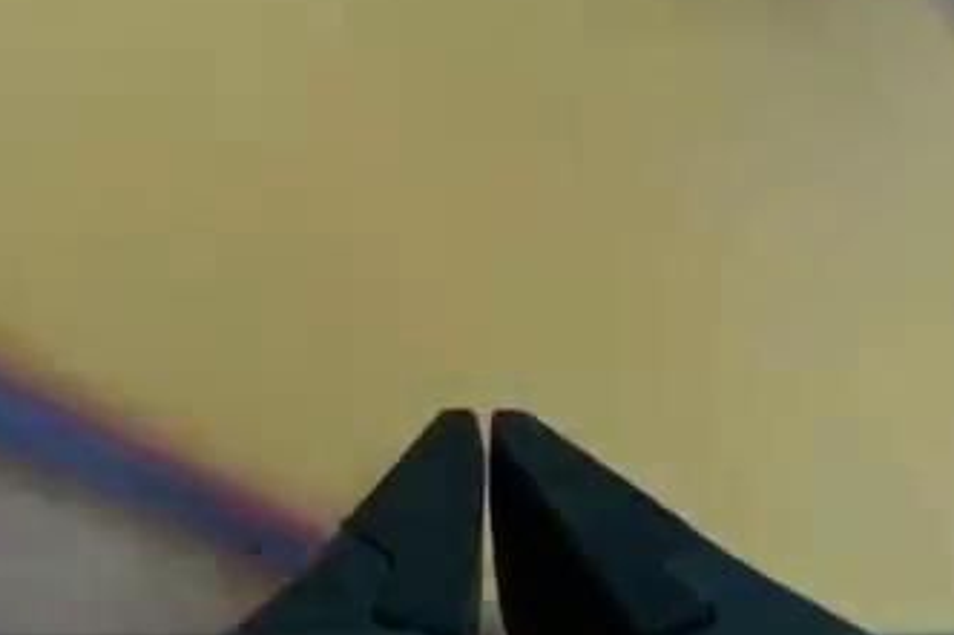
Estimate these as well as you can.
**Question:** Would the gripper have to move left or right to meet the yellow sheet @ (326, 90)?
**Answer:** Left.

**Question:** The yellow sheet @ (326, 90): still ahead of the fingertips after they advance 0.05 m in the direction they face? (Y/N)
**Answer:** Y.

